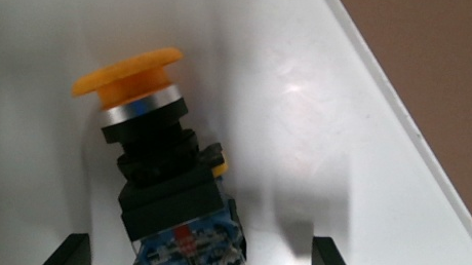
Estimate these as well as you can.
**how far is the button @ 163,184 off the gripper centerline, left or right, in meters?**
It's 0.011 meters left.

